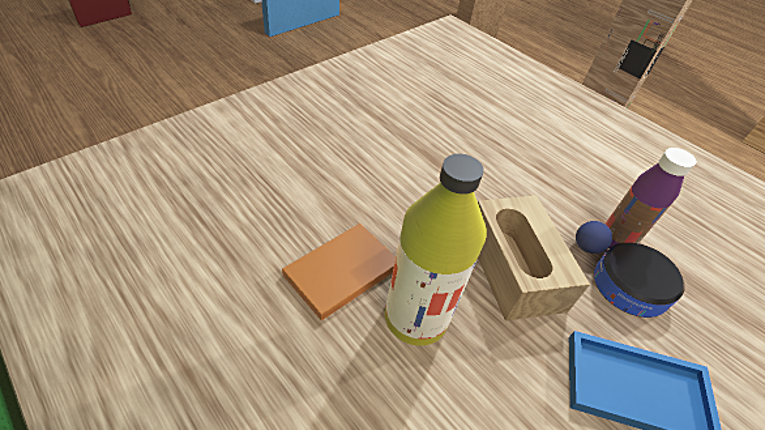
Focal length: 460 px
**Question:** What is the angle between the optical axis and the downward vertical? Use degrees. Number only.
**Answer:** 43

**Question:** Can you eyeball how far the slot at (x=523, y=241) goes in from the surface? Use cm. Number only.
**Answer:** 4.2

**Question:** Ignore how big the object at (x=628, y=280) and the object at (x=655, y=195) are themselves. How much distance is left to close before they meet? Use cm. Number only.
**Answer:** 1.0

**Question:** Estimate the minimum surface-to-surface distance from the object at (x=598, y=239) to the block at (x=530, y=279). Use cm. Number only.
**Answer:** 4.9

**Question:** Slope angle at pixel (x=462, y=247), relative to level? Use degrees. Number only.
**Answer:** 63

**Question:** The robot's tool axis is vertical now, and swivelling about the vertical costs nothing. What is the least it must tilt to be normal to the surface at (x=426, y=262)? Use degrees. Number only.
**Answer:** 90

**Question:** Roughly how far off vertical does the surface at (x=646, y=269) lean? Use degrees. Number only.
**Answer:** 90

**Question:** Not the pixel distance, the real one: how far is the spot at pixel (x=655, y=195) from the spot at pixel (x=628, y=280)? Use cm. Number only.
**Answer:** 9.7

